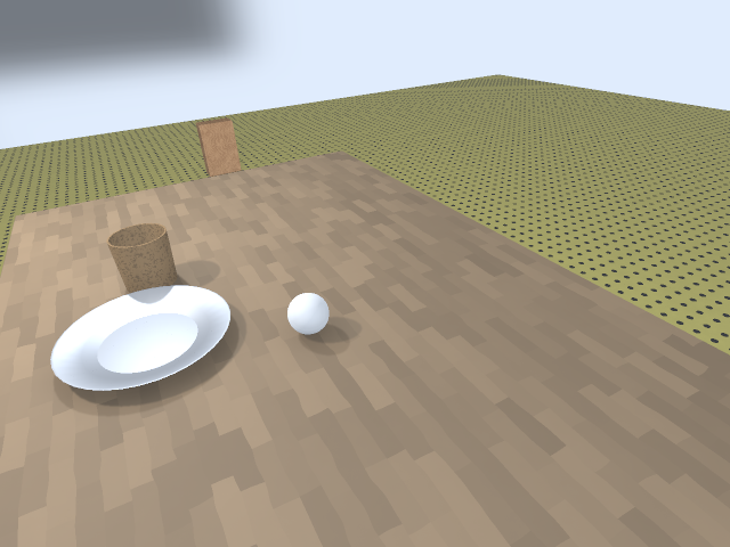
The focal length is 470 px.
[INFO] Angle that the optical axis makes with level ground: 31°
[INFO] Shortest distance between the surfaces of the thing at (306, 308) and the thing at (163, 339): 8 centimeters
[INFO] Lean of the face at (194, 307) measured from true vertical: 69°
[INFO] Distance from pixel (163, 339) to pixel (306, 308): 21 centimeters
